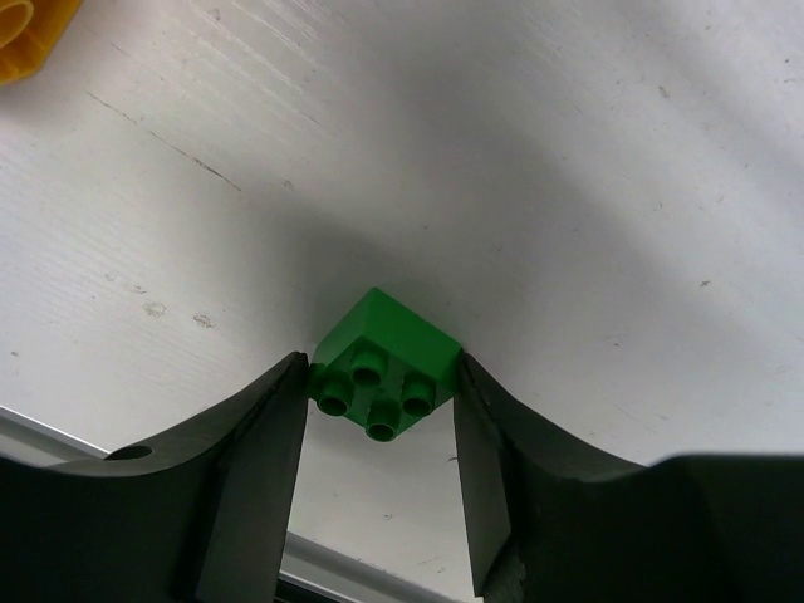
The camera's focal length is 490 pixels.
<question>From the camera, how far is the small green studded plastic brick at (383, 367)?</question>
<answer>124 millimeters</answer>
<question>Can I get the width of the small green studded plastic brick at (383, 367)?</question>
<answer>37 millimeters</answer>
